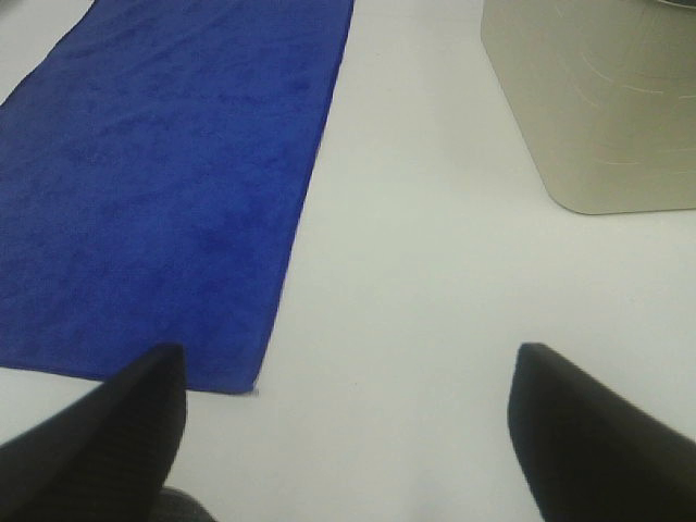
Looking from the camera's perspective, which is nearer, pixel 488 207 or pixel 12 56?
pixel 488 207

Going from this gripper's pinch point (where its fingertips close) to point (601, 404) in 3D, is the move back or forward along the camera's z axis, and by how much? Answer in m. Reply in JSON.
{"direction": "back", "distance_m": 0.030}

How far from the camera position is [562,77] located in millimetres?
416

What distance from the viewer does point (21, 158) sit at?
499 mm

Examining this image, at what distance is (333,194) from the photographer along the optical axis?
1.576 feet

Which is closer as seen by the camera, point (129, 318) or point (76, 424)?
point (76, 424)

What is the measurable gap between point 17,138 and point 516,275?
18.34 inches

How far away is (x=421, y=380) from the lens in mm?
373

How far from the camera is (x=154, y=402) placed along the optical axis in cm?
10.1

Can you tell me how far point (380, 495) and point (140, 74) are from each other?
1.564ft

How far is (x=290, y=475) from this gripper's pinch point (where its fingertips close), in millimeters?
245

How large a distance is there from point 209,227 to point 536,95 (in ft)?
0.992

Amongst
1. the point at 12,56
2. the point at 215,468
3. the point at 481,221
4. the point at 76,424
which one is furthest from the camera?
the point at 12,56

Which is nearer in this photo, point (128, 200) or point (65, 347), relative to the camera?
point (65, 347)

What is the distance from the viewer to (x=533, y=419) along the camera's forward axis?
10.8 centimetres

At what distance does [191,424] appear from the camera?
1.162 feet

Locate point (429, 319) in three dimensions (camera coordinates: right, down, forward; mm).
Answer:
(60, 57, 403)

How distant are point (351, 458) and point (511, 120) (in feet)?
1.196

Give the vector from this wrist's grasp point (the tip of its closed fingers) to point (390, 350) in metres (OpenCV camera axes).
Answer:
(0.030, 0.046, 0.266)

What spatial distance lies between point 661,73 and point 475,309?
0.195 metres

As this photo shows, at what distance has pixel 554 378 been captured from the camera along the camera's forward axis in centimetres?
10.0

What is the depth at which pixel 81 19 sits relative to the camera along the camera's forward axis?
2.102ft

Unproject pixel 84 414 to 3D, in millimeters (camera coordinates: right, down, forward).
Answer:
(-41, 27, 86)

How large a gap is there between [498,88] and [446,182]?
15.4 cm

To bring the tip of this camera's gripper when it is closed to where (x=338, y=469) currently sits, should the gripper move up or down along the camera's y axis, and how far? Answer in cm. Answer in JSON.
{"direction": "down", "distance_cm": 10.9}

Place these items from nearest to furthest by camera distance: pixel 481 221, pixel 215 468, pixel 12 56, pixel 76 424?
1. pixel 76 424
2. pixel 215 468
3. pixel 481 221
4. pixel 12 56

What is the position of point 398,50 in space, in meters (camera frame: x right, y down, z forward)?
(0.057, -0.217, 0.619)
